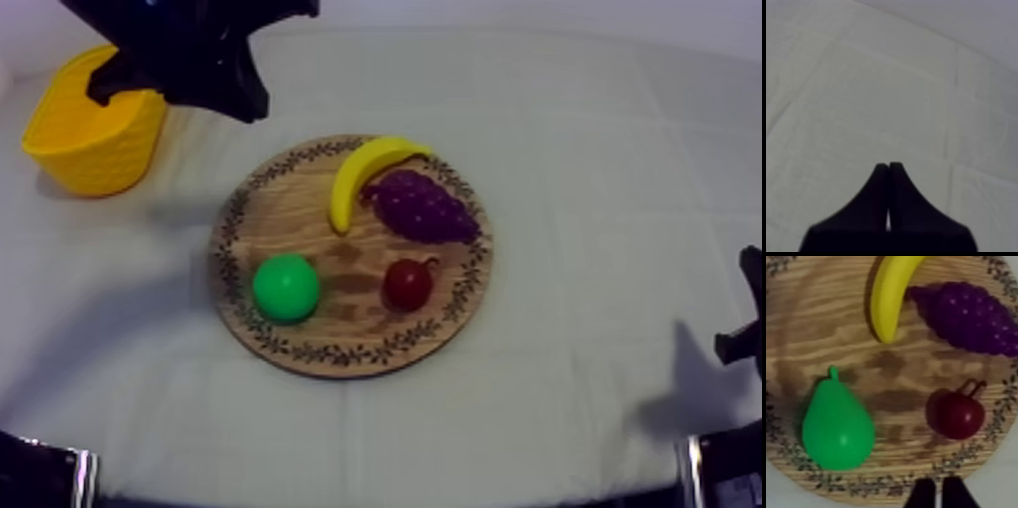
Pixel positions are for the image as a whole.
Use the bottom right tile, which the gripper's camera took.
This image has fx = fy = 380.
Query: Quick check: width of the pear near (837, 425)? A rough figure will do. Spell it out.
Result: sixty-seven millimetres
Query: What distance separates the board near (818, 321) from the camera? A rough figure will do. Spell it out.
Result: three hundred sixty-six millimetres
